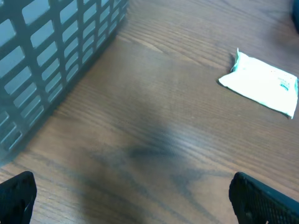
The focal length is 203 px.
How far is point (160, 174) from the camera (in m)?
0.26
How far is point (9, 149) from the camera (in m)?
0.21
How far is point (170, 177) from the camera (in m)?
0.26
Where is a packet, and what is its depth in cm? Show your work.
Pixel: (262, 84)
Opposite edges: (231, 68), (297, 99)
Size in pixels = √((297 − 231)² + (99 − 68)²) = 73 px
Actual size ≈ 11.6 cm
Distance from the camera = focal length × actual size ÷ size in pixels = 203 × 11.6 ÷ 73 = 32.3 cm
